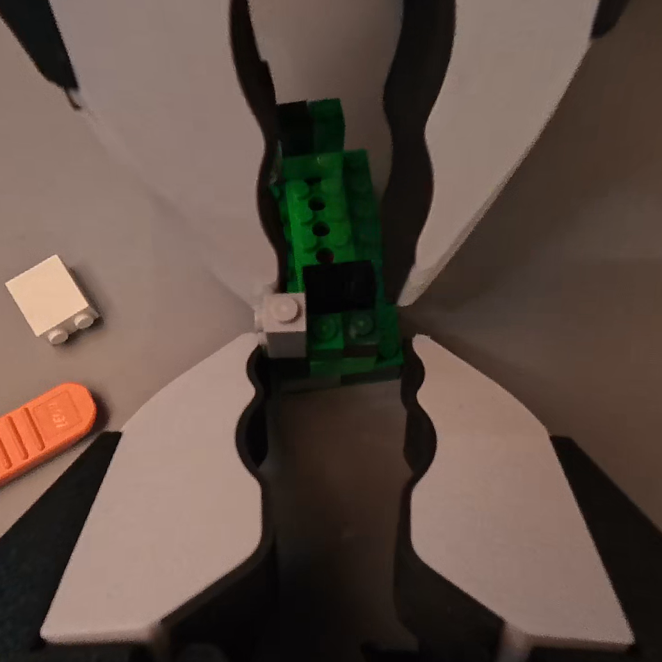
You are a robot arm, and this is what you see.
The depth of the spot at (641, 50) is 0.19 m.
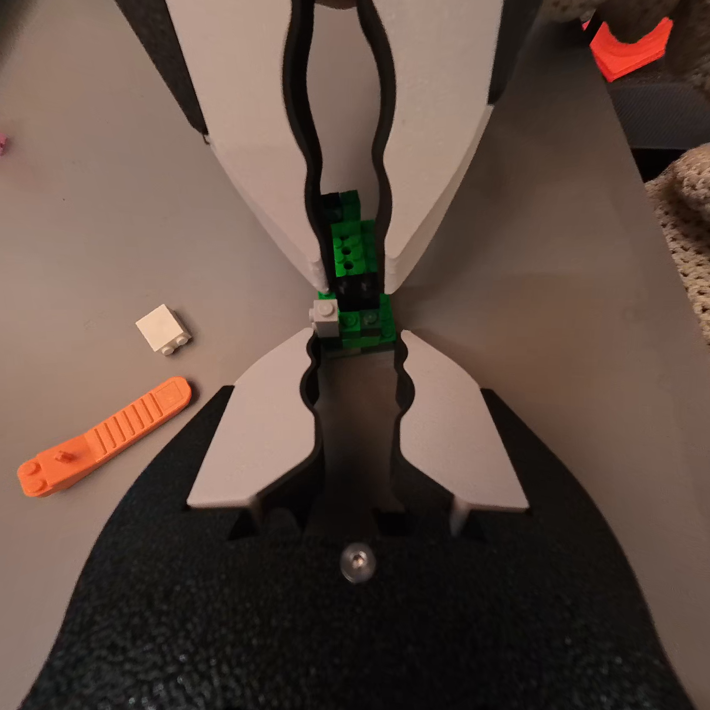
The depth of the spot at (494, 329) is 0.15 m.
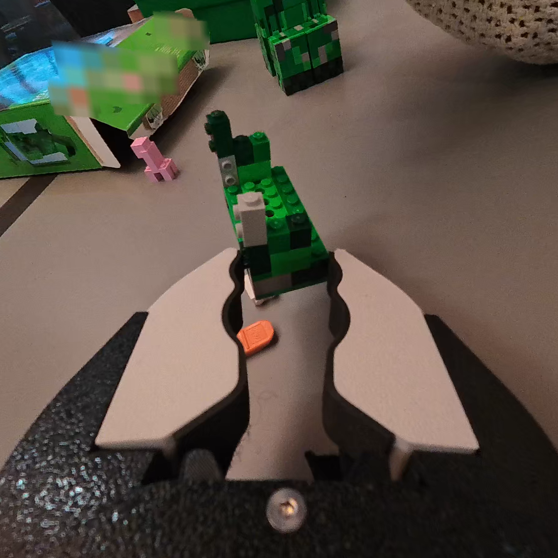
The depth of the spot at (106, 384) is 0.07 m.
